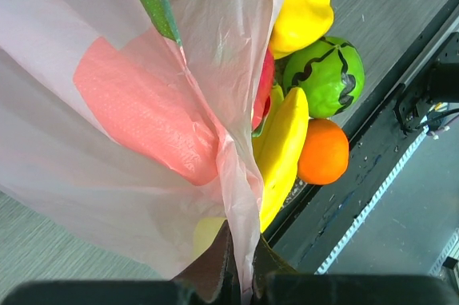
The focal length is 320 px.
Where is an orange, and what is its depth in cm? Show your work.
Location: (324, 156)
Endpoints: (317, 184), (334, 122)
Apparent span = √((334 - 317)² + (184 - 122)²) = 64 px
Actual span ≈ 6.9 cm
Distance = focal length × actual span / apparent span = 320 × 6.9 / 64 = 34.5 cm
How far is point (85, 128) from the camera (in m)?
0.233
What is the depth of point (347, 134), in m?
0.474
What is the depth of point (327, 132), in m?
0.329
